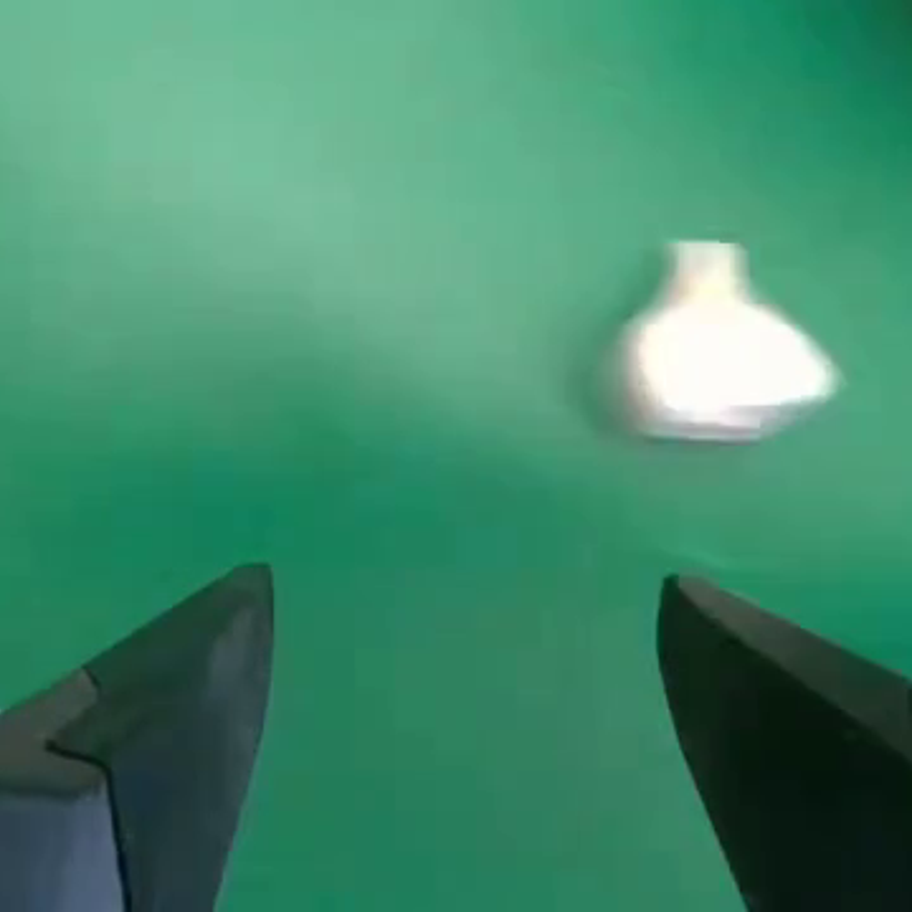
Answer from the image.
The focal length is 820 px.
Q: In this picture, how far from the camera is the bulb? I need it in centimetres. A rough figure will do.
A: 16 cm
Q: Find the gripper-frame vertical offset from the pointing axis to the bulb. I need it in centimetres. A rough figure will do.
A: up 2 cm
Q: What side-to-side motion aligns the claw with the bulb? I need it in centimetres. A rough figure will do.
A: right 5 cm
